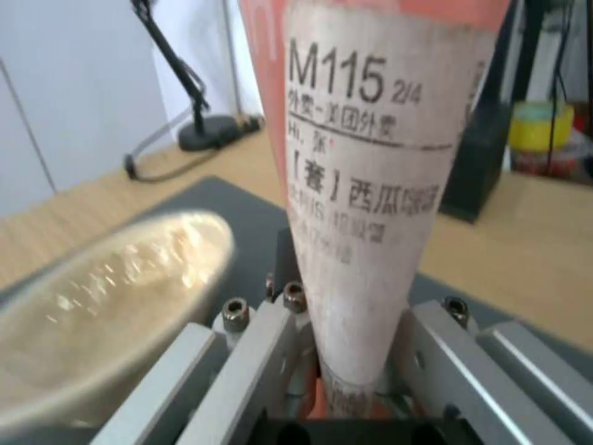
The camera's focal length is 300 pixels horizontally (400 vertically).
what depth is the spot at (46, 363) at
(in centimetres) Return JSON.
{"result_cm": 23.7}
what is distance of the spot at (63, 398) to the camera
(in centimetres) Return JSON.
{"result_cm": 18.7}
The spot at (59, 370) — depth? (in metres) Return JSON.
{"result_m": 0.238}
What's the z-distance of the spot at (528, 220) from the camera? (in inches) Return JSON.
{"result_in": 15.2}
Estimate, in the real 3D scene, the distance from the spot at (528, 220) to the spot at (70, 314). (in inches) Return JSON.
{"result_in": 20.6}
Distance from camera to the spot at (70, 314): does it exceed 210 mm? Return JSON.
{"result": true}
